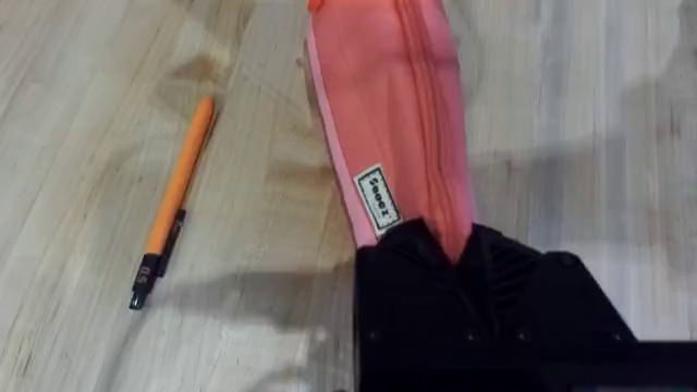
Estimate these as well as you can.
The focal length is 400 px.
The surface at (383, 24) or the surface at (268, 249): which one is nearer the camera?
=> The surface at (383, 24)
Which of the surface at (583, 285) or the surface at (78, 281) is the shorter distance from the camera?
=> The surface at (583, 285)
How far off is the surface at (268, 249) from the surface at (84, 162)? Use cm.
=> 13.5 cm
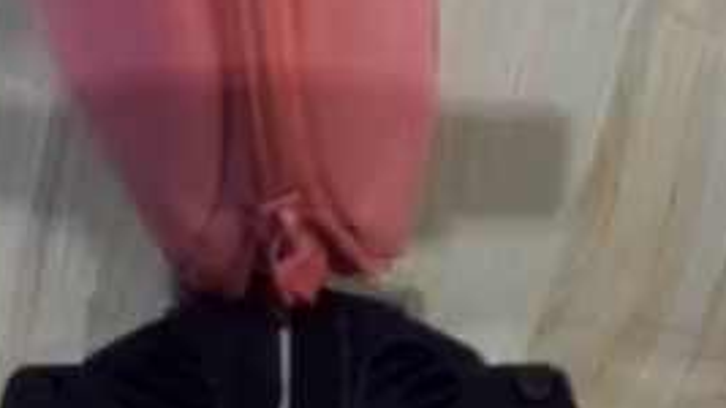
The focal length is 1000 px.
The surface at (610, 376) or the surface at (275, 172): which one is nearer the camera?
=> The surface at (275, 172)
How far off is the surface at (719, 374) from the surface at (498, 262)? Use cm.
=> 7.2 cm
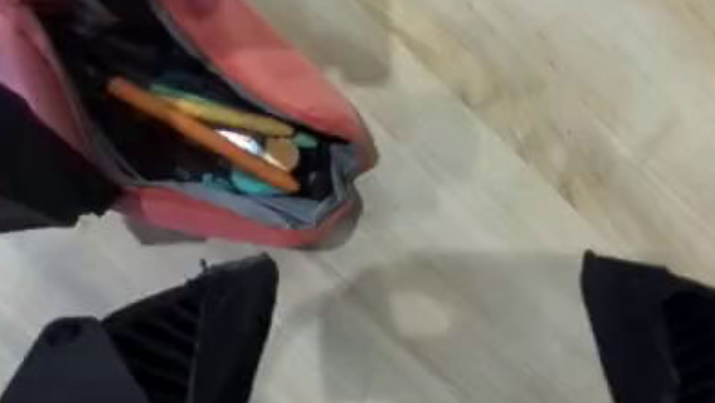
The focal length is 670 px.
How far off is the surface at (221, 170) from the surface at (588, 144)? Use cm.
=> 22.2 cm
